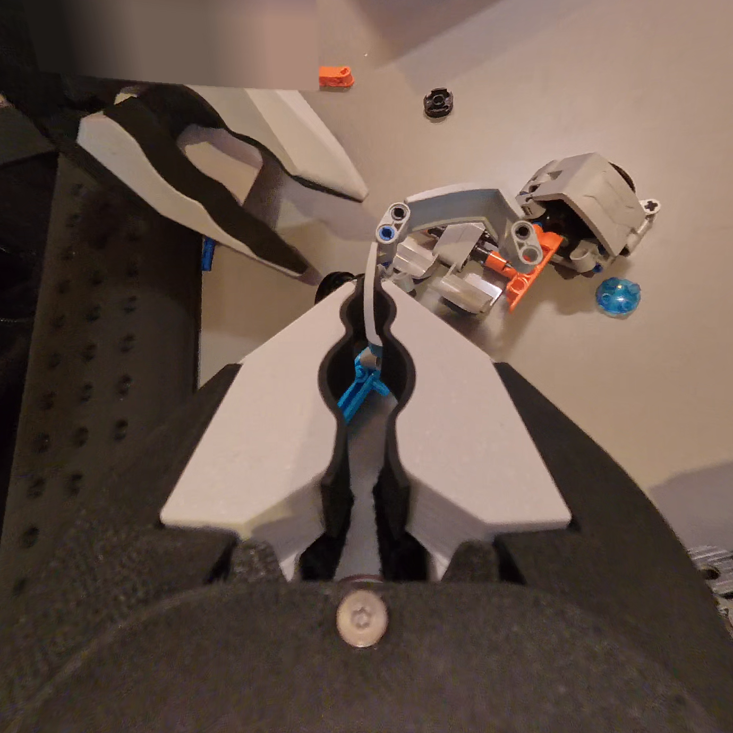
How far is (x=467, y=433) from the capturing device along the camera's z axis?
0.080 m

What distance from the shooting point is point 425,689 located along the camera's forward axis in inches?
1.89

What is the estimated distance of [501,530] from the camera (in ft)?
0.216

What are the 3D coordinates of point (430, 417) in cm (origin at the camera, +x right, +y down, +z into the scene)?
(1.2, 0.9, 8.3)

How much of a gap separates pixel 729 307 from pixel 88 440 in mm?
288

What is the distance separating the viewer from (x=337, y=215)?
22.5 cm

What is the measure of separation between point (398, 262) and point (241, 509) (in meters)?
0.152

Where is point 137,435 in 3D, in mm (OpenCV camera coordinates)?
(-107, 30, 205)

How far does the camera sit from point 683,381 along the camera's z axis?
0.552 ft

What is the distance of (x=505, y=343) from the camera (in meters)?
0.189

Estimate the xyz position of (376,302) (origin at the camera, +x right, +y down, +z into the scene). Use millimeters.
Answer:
(3, -20, 124)

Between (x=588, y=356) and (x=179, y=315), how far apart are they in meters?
0.196

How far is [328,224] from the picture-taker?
22.5cm

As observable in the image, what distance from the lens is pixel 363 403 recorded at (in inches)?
7.92

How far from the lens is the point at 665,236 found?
0.179 metres

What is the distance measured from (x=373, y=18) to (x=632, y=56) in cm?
15.1

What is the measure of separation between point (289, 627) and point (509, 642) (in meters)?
0.025
